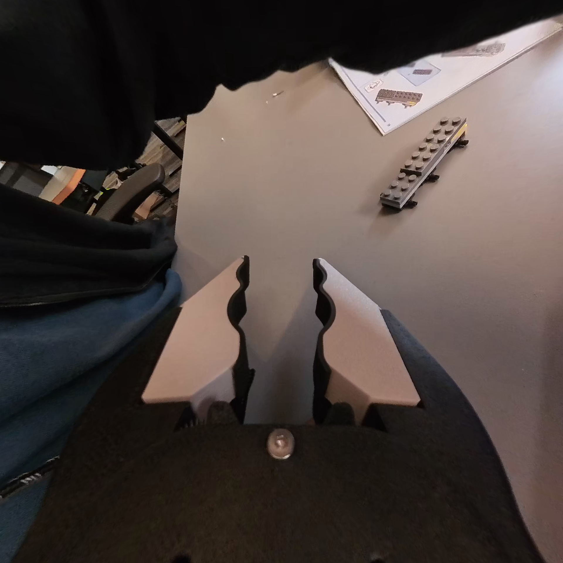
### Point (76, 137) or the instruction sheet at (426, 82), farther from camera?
the instruction sheet at (426, 82)

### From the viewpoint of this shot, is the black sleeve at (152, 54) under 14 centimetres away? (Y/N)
Y

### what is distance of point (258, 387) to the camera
17 centimetres

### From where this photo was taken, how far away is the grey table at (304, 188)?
24 centimetres

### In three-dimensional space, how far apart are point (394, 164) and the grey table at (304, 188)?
8 centimetres

